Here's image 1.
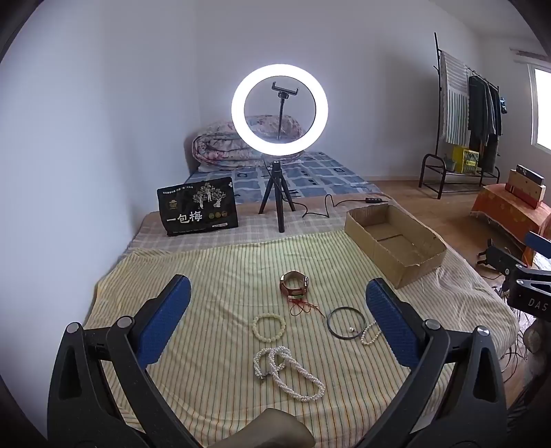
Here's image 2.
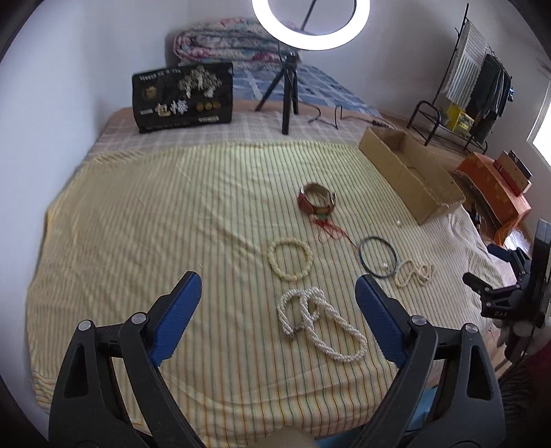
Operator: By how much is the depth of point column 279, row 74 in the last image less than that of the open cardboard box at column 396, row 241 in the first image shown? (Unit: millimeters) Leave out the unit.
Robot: 82
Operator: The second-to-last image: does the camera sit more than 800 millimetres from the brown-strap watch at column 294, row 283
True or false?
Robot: False
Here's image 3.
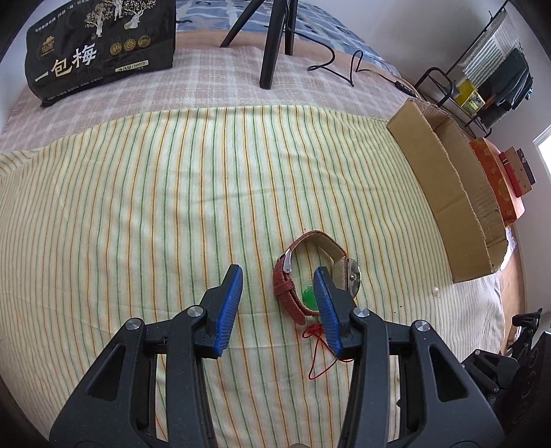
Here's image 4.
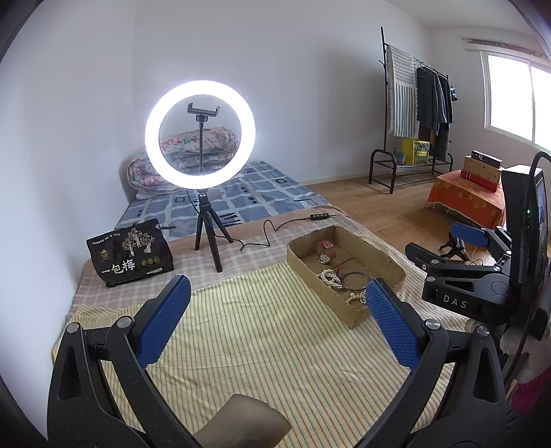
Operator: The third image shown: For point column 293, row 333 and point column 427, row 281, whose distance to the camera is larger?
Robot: point column 427, row 281
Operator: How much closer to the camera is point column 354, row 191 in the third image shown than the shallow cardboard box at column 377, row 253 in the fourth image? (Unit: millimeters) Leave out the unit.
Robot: 273
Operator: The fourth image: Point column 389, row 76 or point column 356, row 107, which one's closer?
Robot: point column 389, row 76
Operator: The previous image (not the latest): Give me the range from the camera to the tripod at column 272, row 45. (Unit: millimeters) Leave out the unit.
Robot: 199
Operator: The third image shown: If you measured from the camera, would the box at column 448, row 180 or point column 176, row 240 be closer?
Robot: point column 176, row 240
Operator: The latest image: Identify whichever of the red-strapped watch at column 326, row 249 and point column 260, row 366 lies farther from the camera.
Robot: red-strapped watch at column 326, row 249
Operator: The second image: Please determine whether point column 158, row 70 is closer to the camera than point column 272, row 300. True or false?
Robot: False
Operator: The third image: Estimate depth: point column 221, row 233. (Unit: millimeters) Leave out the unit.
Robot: 144
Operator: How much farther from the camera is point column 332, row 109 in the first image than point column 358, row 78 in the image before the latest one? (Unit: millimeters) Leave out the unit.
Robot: 1334
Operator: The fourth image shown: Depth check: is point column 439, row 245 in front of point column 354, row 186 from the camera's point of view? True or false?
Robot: True
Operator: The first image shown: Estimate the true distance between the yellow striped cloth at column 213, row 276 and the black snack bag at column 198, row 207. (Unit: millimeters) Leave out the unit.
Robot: 239
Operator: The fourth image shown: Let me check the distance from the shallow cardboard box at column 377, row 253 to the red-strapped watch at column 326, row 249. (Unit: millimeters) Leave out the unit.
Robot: 129
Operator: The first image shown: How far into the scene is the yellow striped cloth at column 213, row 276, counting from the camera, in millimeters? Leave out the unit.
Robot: 444
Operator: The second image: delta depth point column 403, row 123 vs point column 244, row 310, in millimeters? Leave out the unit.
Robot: 1573
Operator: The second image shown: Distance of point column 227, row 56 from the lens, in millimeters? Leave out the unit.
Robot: 874
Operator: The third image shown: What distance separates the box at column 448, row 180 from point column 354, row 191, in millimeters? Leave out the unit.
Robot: 130
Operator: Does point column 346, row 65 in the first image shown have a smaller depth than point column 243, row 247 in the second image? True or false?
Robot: False
